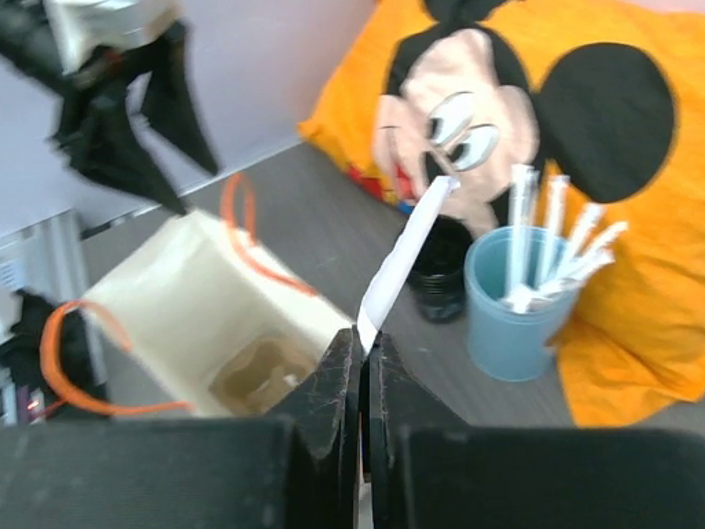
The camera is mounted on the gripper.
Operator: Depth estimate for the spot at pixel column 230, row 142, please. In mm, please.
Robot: Approx. 934 mm
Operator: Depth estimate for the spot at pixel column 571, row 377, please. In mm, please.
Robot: Approx. 589 mm
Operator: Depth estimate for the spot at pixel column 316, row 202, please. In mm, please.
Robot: Approx. 820 mm
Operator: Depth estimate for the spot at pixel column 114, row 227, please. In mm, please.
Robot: Approx. 863 mm
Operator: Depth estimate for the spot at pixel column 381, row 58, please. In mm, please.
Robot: Approx. 712 mm
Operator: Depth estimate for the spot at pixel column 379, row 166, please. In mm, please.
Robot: Approx. 721 mm
